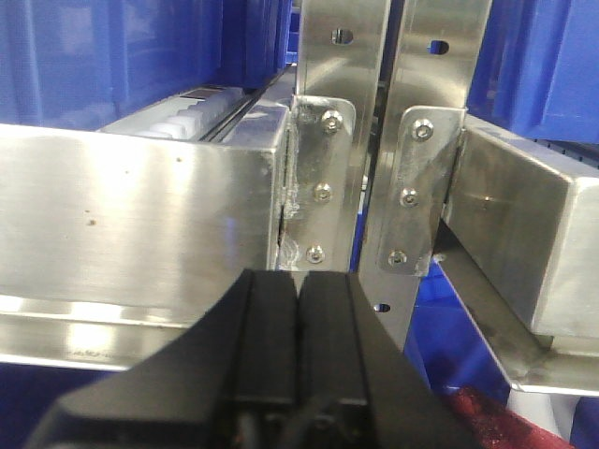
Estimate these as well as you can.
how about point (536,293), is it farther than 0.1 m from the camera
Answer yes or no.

yes

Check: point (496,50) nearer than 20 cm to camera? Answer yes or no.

no

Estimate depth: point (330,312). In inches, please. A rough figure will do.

4 in

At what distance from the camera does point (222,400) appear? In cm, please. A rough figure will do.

6 cm

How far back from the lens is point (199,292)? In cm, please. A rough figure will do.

18 cm

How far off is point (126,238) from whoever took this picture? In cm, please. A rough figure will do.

18 cm

